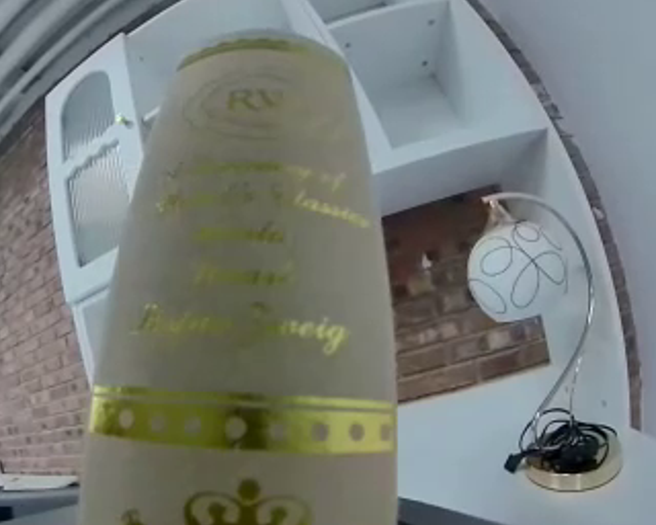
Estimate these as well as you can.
How far apart are pixel x=476, y=382 and pixel x=68, y=111 in real space, point to point?
=> about 1255 millimeters
Pixel x=95, y=263 is it farther from camera than pixel x=390, y=253?
=> no
What is the Euclidean distance between pixel x=490, y=480 and pixel x=9, y=238?
=> about 1937 millimeters
Figure out whether pixel x=9, y=238 or pixel x=68, y=111 is nearer the camera.
=> pixel x=68, y=111
